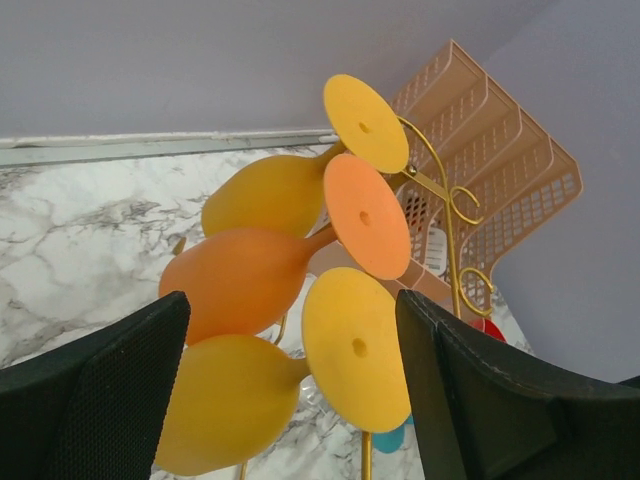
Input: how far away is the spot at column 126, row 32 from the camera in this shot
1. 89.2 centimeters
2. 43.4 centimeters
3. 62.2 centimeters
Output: 2
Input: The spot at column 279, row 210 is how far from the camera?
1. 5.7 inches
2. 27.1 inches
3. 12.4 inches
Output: 3
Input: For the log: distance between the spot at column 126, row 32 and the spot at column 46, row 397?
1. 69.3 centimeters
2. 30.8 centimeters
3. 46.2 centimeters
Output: 3
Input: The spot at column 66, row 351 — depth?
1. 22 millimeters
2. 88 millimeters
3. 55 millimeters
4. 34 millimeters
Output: 2
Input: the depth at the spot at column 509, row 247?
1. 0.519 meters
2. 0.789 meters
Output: 2
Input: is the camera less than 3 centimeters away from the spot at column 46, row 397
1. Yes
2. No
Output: 2
